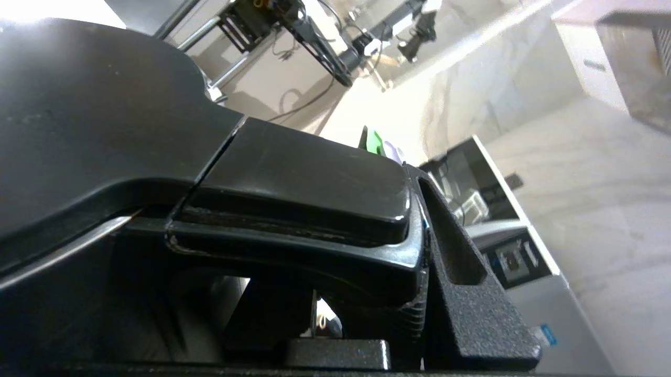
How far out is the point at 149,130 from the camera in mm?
68

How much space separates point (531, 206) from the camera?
1009 mm

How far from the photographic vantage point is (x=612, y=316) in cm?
64.8

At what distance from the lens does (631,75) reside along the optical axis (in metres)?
0.947

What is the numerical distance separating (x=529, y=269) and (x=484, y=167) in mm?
280

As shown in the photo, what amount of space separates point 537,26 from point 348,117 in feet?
2.687

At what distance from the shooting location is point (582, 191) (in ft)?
3.021

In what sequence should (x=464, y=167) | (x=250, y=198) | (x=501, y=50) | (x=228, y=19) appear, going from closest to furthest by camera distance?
(x=250, y=198) < (x=464, y=167) < (x=228, y=19) < (x=501, y=50)

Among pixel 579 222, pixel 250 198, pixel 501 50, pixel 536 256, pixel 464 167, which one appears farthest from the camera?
pixel 501 50

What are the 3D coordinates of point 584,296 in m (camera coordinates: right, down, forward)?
(0.523, 0.226, 0.711)

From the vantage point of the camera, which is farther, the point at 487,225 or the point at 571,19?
the point at 571,19

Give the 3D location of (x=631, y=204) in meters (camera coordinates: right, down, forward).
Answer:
(0.697, 0.035, 0.797)

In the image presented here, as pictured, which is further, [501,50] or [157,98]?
[501,50]

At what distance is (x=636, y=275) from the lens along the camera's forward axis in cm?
67.3

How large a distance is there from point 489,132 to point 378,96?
0.494 meters

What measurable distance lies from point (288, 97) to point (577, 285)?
4.035 ft

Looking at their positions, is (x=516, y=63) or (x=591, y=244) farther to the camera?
(x=516, y=63)

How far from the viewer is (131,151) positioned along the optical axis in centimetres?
6.3

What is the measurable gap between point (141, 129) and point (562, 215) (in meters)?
1.061

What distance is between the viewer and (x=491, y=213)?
0.565 meters

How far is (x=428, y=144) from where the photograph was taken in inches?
58.31

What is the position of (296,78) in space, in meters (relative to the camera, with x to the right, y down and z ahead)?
(-0.178, -0.478, 1.445)

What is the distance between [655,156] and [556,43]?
58.9 cm
